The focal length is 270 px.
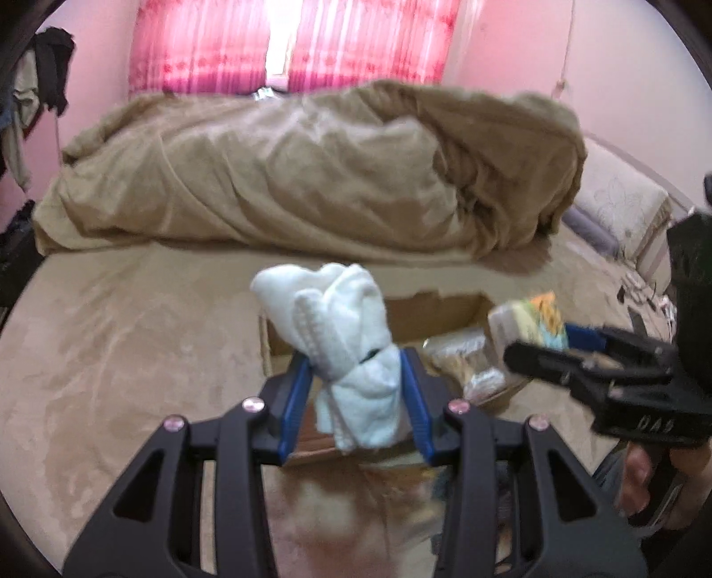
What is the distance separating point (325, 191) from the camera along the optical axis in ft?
1.189

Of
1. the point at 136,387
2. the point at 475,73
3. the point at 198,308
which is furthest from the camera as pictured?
the point at 475,73

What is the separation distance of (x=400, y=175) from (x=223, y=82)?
96.47 inches

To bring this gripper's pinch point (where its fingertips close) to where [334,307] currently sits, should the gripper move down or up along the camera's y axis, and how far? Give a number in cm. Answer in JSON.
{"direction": "up", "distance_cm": 2.7}

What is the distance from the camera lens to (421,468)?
167 millimetres

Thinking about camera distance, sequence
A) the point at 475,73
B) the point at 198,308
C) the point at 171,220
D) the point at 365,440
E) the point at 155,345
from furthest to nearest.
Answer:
the point at 475,73 > the point at 171,220 > the point at 198,308 > the point at 155,345 > the point at 365,440

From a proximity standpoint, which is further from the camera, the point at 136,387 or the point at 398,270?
the point at 398,270

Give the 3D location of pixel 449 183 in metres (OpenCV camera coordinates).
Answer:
(0.172, -0.188, 0.448)

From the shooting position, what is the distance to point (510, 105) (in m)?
0.298

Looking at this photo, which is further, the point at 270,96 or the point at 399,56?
the point at 399,56

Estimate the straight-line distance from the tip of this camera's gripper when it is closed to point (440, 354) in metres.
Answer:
0.170

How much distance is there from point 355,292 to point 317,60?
8.761 ft

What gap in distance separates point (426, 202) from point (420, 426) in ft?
1.221

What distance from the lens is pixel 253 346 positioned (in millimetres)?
271

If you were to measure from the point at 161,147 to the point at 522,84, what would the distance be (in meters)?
2.448

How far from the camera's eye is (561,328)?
0.141 metres

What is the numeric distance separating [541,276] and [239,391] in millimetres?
630

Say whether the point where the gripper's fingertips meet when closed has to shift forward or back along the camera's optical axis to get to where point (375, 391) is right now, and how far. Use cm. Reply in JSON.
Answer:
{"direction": "back", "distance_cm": 3.3}

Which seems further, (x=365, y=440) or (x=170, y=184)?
(x=170, y=184)

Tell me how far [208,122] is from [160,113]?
208 millimetres

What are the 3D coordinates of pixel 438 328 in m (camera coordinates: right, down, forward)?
(0.098, 0.048, 0.308)

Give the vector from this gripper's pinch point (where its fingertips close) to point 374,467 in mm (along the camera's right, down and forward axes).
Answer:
(17, 108, 52)

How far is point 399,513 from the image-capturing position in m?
0.148

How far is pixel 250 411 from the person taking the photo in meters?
0.070

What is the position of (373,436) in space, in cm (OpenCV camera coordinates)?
(0.8, 6.2, 10.1)

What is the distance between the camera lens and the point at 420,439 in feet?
0.240

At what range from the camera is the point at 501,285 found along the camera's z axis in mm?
459
